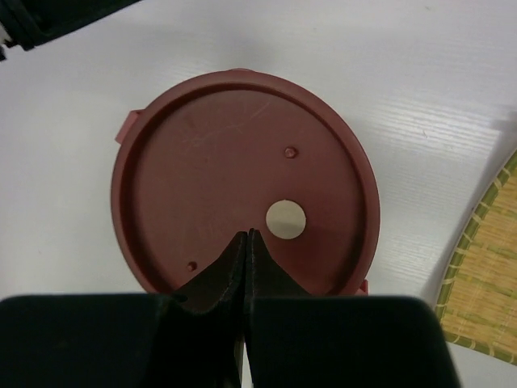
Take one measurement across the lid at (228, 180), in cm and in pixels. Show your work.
Real size: about 12.4 cm
Opposite edges: (113, 180), (375, 182)
Apparent size = sqrt((375 - 113)^2 + (182 - 180)^2) = 262 px
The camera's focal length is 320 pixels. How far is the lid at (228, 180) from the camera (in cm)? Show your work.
Distance from the camera = focal length * real size / apparent size = 320 * 12.4 / 262 = 15.1 cm
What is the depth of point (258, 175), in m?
0.140
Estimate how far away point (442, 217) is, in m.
0.299
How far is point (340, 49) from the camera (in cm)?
29.0
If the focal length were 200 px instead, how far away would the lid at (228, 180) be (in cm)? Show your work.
Distance from the camera = focal length * real size / apparent size = 200 * 12.4 / 262 = 9.5 cm
